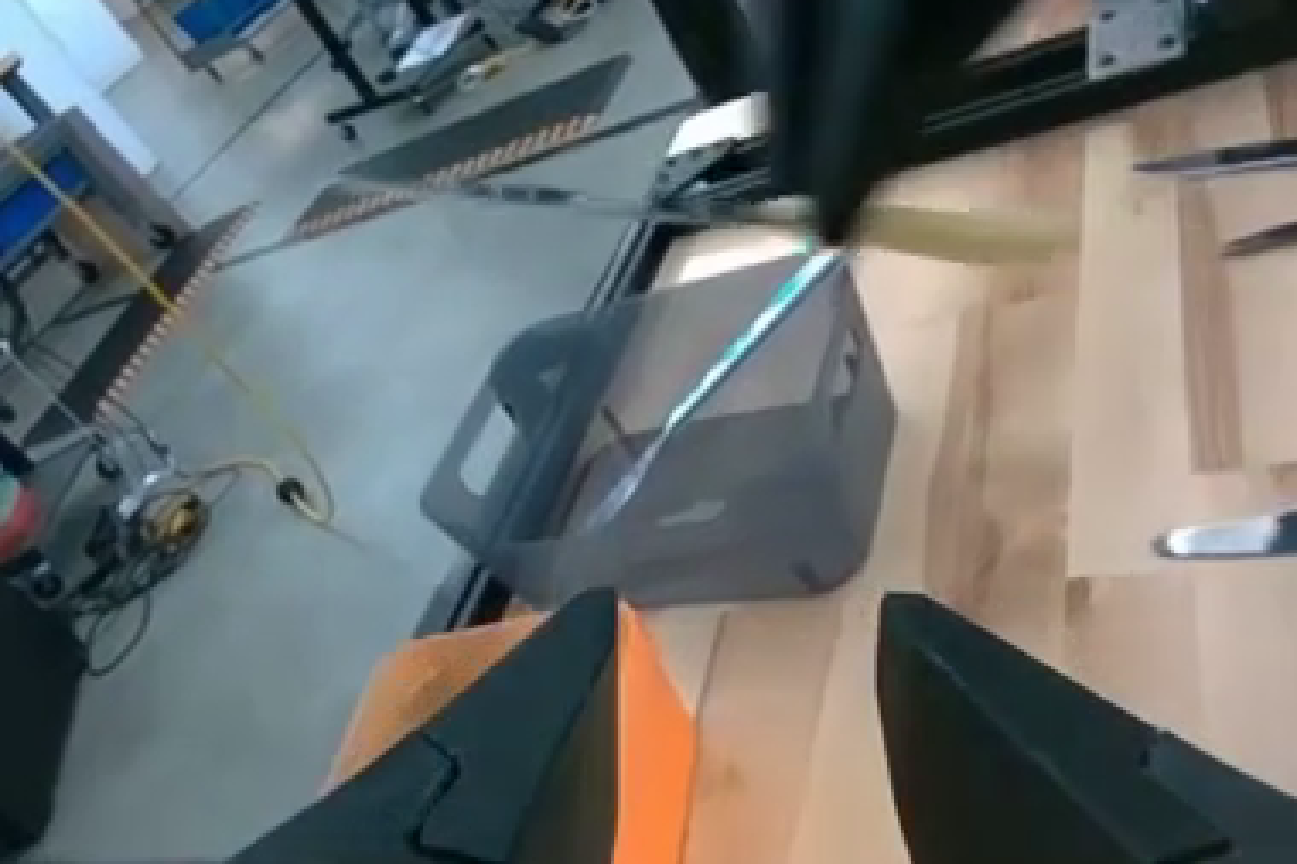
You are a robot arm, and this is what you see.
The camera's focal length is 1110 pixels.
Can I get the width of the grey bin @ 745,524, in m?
Around 0.214m
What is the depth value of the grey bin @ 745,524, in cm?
Around 44.9cm
